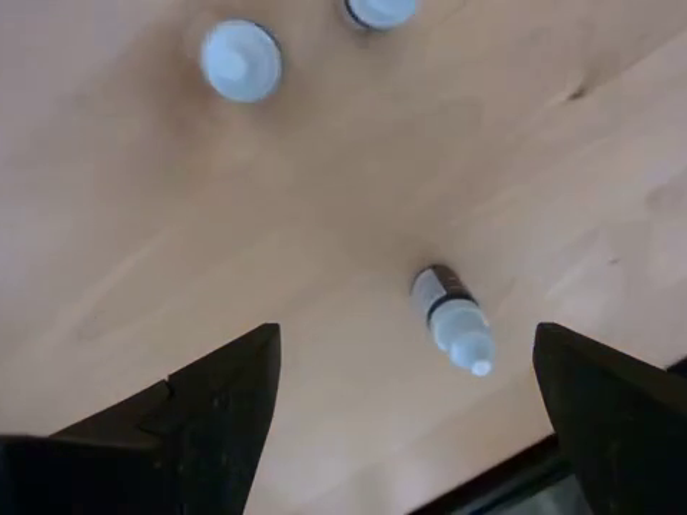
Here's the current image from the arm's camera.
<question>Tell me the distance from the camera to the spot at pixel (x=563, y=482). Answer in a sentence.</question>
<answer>That's 9.3 inches.</answer>
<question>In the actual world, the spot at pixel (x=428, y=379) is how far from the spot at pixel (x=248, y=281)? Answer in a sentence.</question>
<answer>My estimate is 3.5 inches.</answer>
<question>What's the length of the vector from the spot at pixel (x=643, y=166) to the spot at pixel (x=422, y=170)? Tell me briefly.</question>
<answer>~3.2 inches</answer>
